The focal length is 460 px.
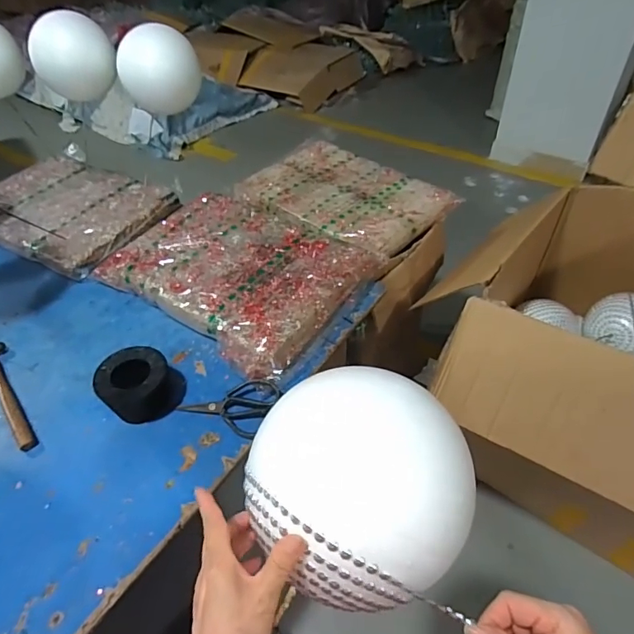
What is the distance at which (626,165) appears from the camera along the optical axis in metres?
1.29

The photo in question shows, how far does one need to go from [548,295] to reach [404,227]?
0.64 meters

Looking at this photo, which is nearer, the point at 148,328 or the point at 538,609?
the point at 538,609

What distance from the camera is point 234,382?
0.85 m

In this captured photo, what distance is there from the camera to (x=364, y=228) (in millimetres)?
1144

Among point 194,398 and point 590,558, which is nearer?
point 194,398

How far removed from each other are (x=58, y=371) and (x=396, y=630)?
0.97 m

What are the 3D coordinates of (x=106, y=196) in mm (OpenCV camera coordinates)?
(-578, -331, 1270)

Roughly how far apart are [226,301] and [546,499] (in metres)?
1.08

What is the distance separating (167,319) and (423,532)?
76.5 cm

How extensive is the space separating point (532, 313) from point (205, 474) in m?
1.01

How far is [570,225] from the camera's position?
4.412ft

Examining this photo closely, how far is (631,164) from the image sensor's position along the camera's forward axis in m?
1.29

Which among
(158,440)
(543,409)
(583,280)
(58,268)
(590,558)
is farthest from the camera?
(583,280)

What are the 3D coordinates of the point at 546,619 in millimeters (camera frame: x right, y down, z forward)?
(158, 209, 318)

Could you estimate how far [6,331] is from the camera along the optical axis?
0.98 m

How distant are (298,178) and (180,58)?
427mm

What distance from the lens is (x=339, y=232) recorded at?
1142 millimetres

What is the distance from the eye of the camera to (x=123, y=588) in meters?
0.61

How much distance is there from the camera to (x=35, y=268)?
1127 mm

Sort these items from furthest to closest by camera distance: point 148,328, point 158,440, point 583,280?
point 583,280
point 148,328
point 158,440

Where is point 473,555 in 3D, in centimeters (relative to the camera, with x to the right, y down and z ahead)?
(45.1, 68.7, 133.0)
